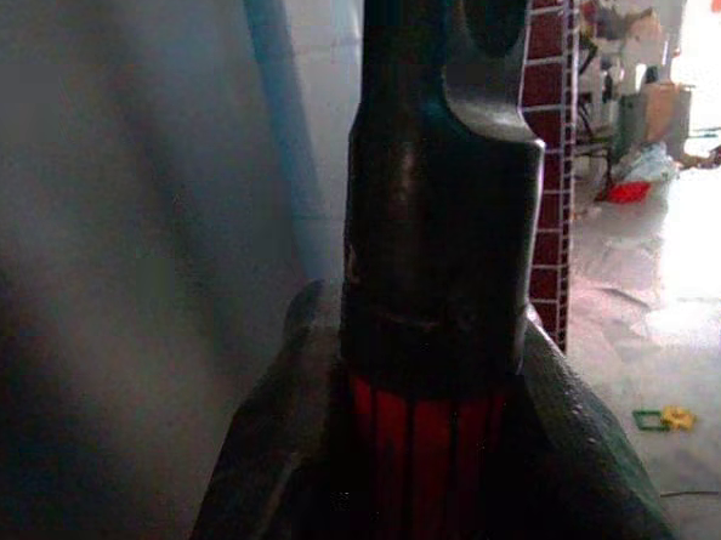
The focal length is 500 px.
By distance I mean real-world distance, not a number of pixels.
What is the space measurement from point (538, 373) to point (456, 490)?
0.018 metres

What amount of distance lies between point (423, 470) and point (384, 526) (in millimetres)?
11

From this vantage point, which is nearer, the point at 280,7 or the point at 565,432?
the point at 565,432

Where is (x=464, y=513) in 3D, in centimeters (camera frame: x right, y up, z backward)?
(1.3, -3.2, -6.4)

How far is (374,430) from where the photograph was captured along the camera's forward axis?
2.42 inches

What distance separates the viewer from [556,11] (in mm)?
486

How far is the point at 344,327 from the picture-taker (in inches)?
2.45

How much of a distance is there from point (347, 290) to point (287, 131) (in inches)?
26.02

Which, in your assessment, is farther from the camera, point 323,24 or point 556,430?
point 323,24

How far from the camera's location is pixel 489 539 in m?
0.065

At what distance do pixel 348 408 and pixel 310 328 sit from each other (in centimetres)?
1.5

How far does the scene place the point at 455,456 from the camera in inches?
2.37

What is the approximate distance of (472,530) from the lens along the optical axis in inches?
2.57

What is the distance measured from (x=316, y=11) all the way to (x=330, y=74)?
7.2cm

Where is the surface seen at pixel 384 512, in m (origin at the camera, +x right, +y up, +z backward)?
(0.003, -0.032, -0.064)

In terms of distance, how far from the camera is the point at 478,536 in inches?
2.60

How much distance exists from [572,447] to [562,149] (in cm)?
54.4

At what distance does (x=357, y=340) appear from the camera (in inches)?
2.37

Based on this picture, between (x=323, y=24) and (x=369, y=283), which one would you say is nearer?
(x=369, y=283)

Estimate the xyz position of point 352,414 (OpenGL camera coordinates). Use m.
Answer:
(-0.001, -0.018, -0.062)

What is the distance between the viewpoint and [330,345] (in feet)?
0.226
